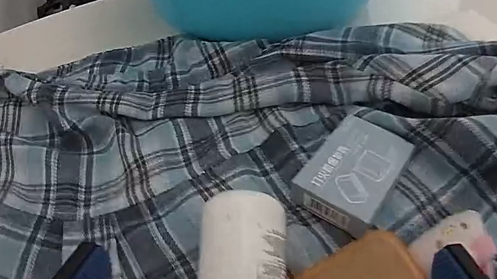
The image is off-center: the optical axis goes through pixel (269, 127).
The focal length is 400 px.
[request] What is the position of the white bottle expressed in the camera frame? Axes: x right, y down, z forward. Answer in metres.
[reply] (-0.011, 0.059, 0.153)
